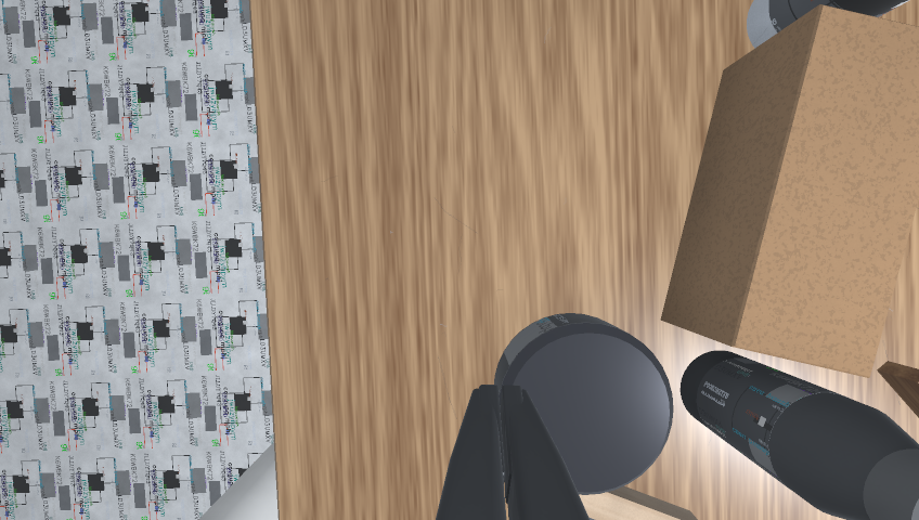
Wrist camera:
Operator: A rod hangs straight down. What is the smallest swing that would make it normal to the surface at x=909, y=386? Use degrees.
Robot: approx. 89 deg
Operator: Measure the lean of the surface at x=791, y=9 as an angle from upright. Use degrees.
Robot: approx. 0 deg
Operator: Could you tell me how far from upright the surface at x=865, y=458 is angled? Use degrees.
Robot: approx. 23 deg
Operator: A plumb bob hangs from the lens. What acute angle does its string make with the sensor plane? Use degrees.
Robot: approx. 88 deg
